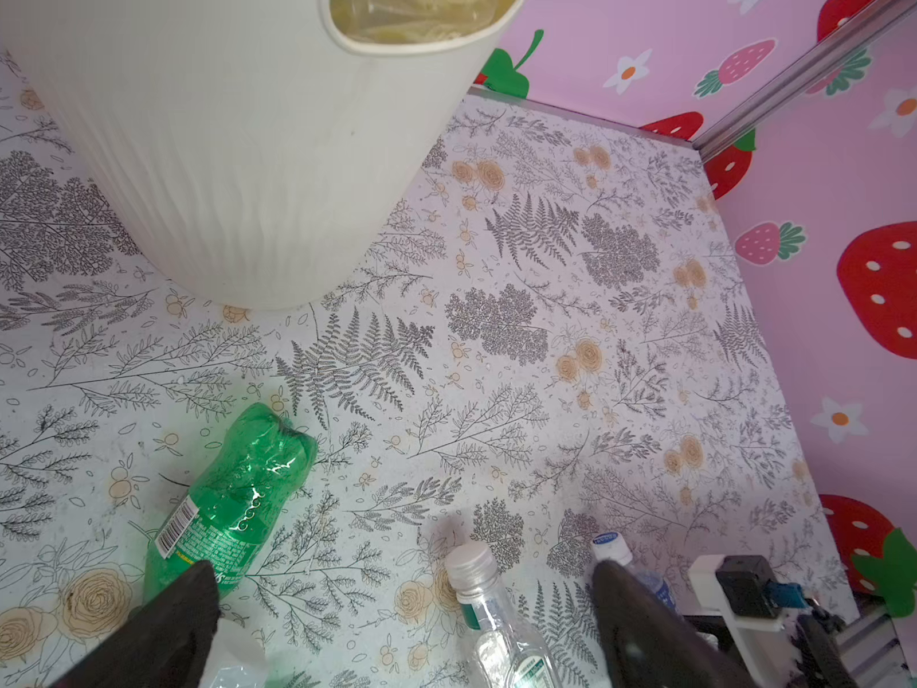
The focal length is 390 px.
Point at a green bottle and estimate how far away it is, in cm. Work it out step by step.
Location: (220, 526)
Edges: (188, 492), (262, 544)
Size in pixels = √((262 - 188)² + (544 - 492)²) = 90 px
Physical size ≈ 5.6 cm
Distance from the camera = focal length × physical size / size in pixels = 390 × 5.6 / 90 = 24.3 cm
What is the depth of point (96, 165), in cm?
19.7
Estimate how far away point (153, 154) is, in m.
0.17
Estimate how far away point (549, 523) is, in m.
0.39
